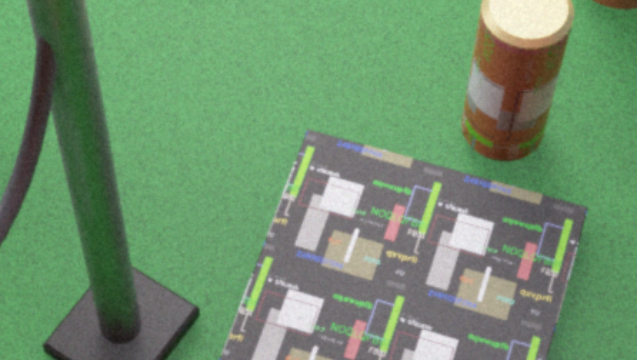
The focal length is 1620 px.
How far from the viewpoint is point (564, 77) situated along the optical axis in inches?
42.56

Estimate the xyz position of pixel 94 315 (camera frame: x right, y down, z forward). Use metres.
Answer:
(-0.134, 0.081, 0.970)

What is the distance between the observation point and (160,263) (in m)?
1.01

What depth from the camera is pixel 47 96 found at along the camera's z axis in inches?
28.20

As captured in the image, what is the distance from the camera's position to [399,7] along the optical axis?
110.8 centimetres

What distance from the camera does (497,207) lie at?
1.01 m

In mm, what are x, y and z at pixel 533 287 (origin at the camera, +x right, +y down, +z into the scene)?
(128, 64, 979)

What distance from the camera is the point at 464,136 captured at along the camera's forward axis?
1049mm

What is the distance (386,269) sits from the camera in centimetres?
98.3

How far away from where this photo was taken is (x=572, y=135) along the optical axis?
1059 millimetres

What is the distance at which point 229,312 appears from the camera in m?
0.99
